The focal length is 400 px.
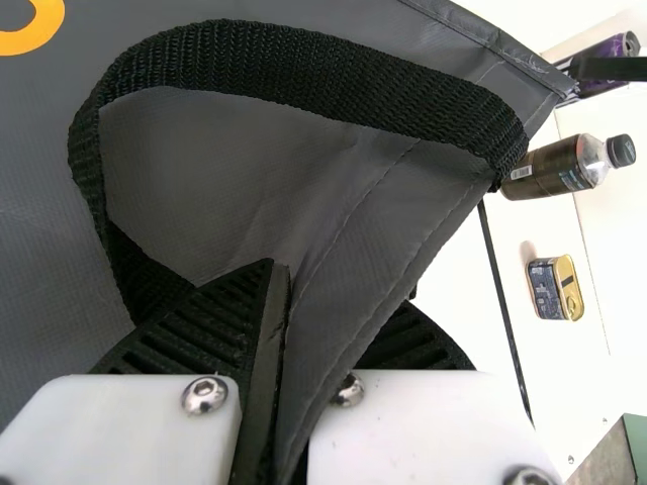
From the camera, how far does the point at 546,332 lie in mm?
612

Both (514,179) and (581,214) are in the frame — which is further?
(581,214)

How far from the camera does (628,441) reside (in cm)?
234.1

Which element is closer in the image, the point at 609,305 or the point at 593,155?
the point at 593,155

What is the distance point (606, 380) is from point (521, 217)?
0.357m

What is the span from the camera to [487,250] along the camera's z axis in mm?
559

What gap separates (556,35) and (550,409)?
639mm

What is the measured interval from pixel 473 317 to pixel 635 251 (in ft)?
1.278

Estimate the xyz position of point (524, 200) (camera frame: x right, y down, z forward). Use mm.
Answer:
(322, -58, 630)

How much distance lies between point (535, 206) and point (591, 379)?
31.7 cm

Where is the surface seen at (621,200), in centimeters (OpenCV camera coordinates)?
(52.0, -6.3, 68.2)

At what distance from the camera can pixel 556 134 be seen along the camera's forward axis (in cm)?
72.8

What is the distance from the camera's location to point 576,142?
20.25 inches

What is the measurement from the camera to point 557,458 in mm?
579

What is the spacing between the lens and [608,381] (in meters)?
0.704

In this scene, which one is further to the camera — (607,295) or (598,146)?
(607,295)

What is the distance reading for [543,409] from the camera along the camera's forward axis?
57.8 centimetres

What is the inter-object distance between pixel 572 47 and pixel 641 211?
32.2 cm

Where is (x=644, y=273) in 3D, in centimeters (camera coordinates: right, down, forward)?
(55.6, 6.4, 67.7)

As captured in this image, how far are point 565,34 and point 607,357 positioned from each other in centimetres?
59.2

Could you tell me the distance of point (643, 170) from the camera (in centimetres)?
65.3
